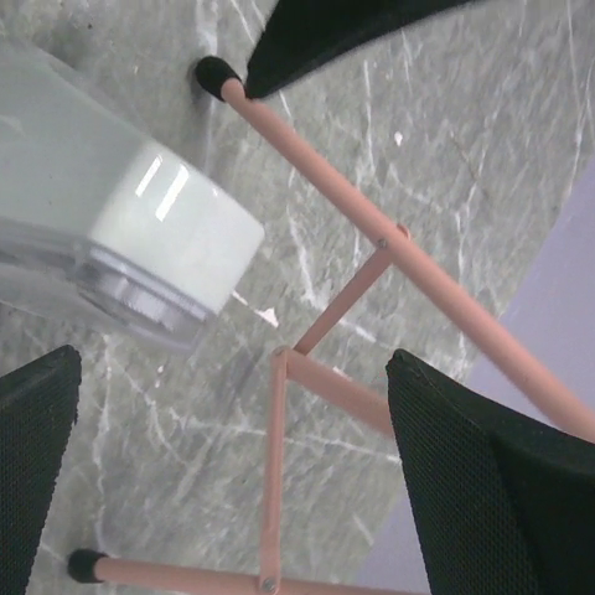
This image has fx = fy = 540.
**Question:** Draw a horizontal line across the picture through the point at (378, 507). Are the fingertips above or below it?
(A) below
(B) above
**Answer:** (B)

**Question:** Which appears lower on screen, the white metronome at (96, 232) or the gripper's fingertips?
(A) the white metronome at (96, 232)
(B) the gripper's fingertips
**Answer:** (B)

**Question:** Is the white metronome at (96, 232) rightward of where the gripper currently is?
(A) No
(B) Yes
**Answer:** (A)

